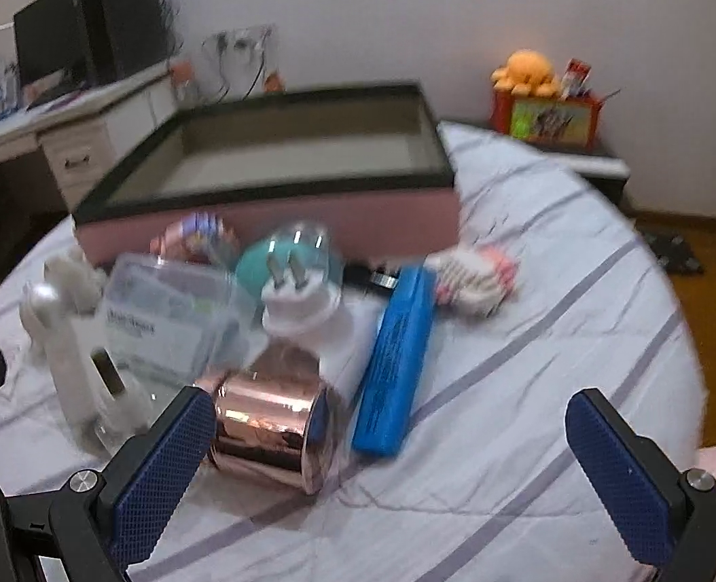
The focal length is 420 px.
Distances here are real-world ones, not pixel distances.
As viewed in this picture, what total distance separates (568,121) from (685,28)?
68.1 cm

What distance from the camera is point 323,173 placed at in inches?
14.62

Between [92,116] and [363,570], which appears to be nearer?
[363,570]

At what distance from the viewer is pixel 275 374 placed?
0.17 meters

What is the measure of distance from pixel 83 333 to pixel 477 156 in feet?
1.16

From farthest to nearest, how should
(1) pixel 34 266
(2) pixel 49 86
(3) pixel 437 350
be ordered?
(2) pixel 49 86 → (1) pixel 34 266 → (3) pixel 437 350

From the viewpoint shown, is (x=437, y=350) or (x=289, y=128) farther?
(x=289, y=128)

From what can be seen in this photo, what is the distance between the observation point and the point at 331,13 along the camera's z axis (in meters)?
1.16

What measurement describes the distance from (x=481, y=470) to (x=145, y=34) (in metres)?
1.53

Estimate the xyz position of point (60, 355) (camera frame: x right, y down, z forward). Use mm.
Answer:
(-157, 35, 178)

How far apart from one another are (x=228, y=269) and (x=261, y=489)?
13.9 centimetres

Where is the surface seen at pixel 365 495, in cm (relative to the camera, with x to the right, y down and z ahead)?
(0.2, 8.2, 15.5)

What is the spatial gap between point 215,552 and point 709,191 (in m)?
2.02

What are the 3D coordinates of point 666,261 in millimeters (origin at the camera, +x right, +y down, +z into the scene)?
(1148, -99, 1255)

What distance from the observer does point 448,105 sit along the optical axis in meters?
1.32

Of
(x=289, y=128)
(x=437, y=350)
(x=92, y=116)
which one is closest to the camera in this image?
(x=437, y=350)

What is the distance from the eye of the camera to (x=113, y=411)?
146 mm

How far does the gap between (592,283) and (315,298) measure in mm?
172

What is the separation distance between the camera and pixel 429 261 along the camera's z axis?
236 millimetres

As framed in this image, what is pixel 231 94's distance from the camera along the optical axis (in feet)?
4.53

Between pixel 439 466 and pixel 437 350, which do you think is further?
pixel 437 350

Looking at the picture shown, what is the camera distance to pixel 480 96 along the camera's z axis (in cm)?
127.9

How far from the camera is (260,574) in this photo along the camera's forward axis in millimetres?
131
